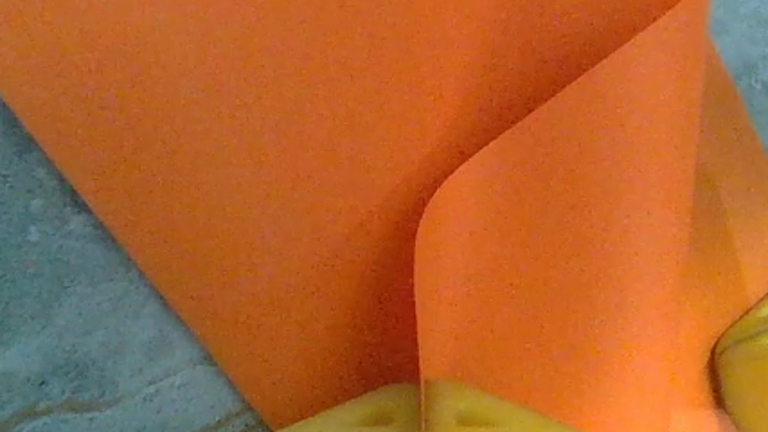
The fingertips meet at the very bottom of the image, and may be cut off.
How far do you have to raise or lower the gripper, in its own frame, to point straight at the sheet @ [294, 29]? 4.8 cm up.
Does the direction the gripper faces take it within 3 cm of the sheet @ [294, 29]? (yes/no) No.
